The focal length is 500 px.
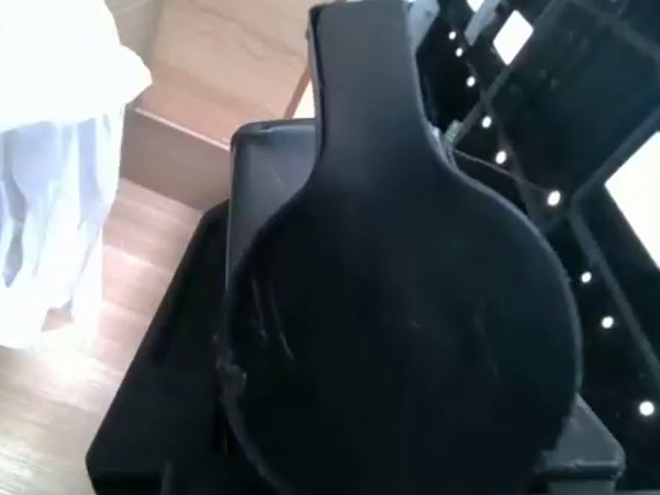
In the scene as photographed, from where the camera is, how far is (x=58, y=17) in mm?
318

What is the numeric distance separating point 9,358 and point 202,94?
49.5 centimetres

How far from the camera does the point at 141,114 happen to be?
0.797m

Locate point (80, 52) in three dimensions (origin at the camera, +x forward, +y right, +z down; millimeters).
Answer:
(328, -176, -138)

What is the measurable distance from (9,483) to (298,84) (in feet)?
2.154

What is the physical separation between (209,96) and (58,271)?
1.392 feet

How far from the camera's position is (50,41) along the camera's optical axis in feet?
1.028

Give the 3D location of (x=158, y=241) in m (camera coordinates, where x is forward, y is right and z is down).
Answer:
(0.780, -0.281, -0.010)

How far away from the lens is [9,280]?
0.445 m

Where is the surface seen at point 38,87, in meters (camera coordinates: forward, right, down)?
(0.302, -0.191, -0.106)

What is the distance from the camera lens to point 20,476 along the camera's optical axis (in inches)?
17.60

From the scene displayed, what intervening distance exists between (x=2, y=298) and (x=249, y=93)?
51.4 centimetres

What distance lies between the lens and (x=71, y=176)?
0.494 m

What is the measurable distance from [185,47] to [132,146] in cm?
19.4

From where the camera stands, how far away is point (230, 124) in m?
0.828

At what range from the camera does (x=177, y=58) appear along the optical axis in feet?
2.512

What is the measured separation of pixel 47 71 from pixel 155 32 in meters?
0.470

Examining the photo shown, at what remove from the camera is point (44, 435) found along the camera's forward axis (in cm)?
48.5

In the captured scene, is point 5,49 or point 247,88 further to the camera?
point 247,88
